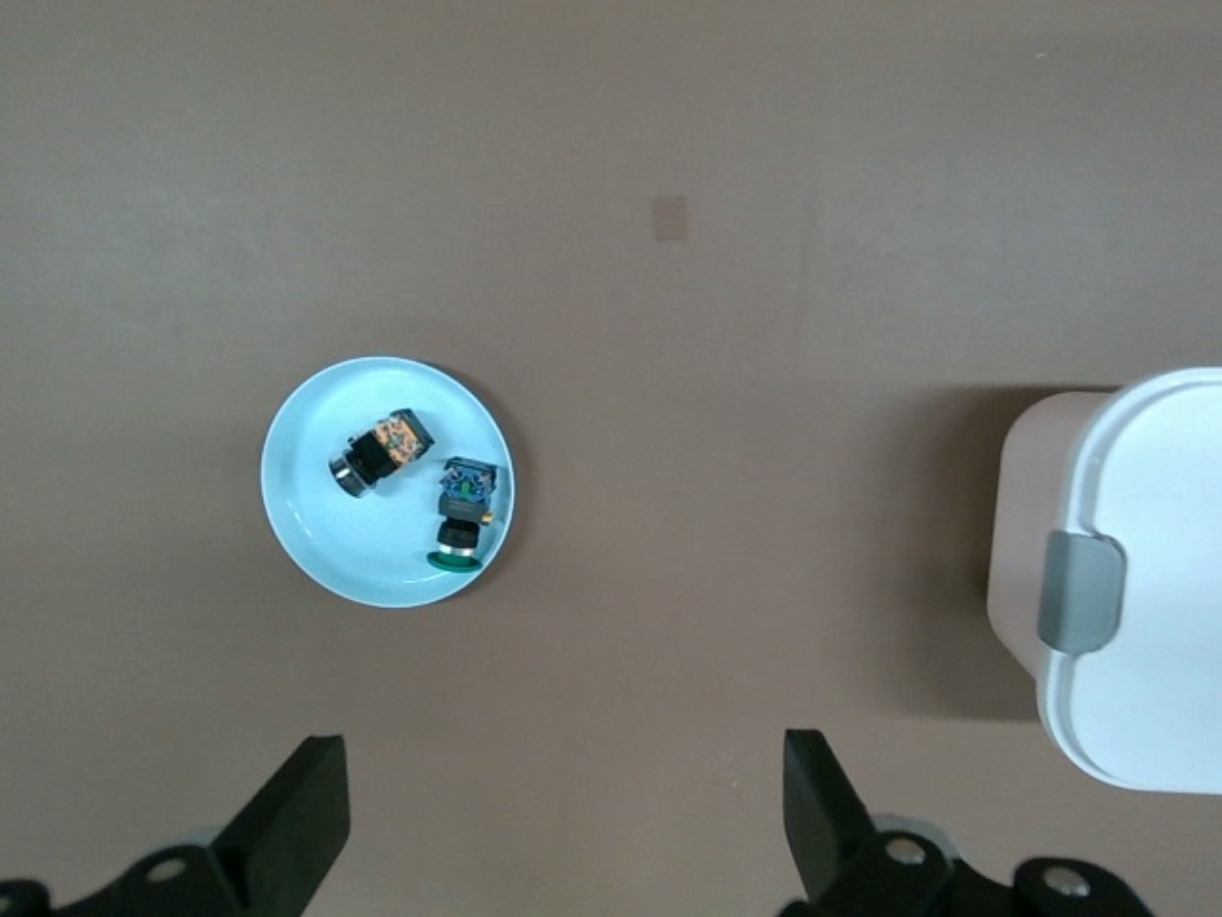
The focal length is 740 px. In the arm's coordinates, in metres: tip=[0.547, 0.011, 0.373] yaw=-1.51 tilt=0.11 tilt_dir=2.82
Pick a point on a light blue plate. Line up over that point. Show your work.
Light blue plate: pixel (363, 545)
Spot straight below the gripper: (625, 451)
Gap right in the image ≈ -0.198 m
Gap up in the image ≈ -0.068 m
Image right, in the arm's axes = (cos(yaw), sin(yaw)) = (cos(-1.51), sin(-1.51)) = (0.061, -0.998)
Image up, in the arm's axes = (-sin(yaw), cos(yaw)) = (0.998, 0.061)
Move = gap right * image right + gap up * image up = -0.198 * (0.061, -0.998) + (-0.068) * (0.998, 0.061) = (-0.080, 0.193) m
Goal = tip + move = (0.547, 0.011) + (-0.080, 0.193) = (0.467, 0.204) m
Distance to move = sqrt((-0.080)^2 + 0.193^2) = 0.209 m
Lined up before the move (within 0.02 m)? 0.209 >= 0.02, so no
